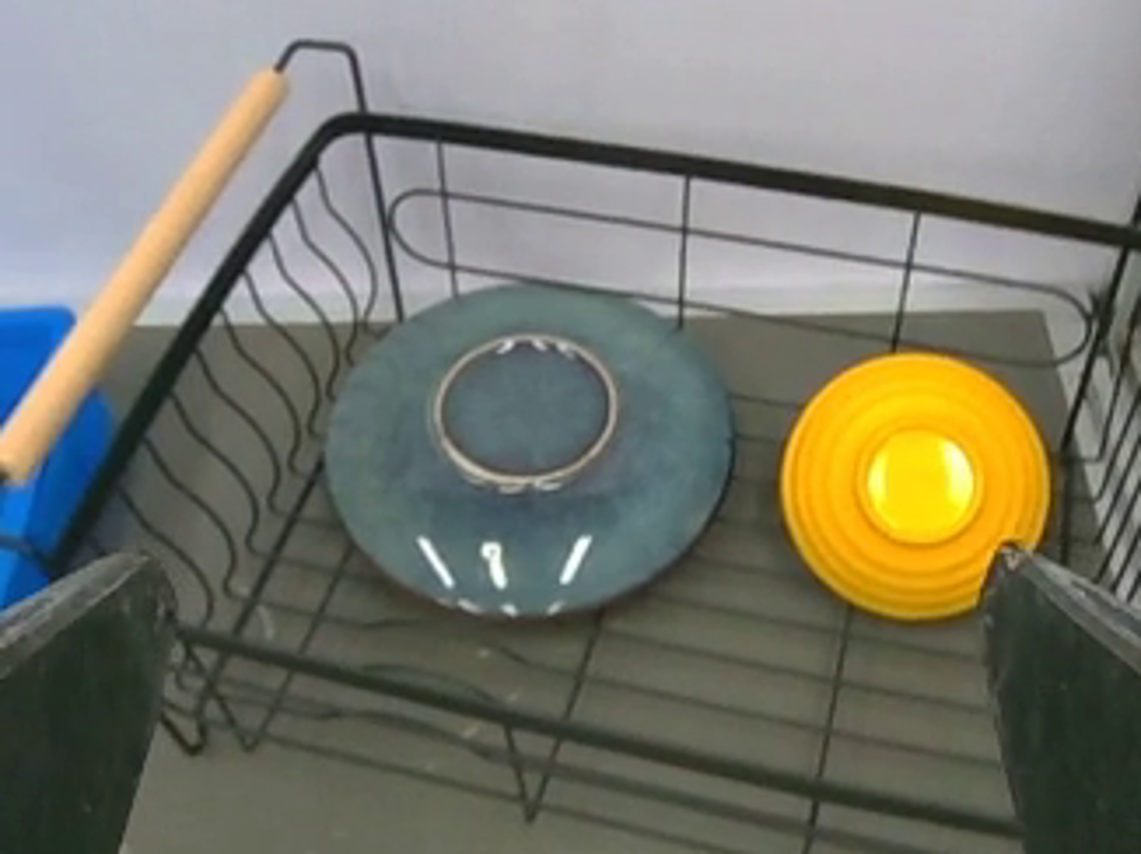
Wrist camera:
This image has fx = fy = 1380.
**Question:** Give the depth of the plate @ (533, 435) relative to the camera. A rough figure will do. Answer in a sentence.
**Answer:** The camera is 27 inches from the plate @ (533, 435).

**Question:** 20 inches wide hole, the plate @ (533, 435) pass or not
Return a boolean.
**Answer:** true

